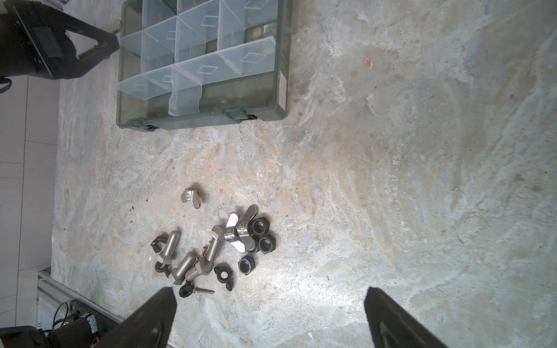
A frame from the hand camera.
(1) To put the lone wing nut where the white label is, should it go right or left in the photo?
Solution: Right
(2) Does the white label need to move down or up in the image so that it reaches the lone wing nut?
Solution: Down
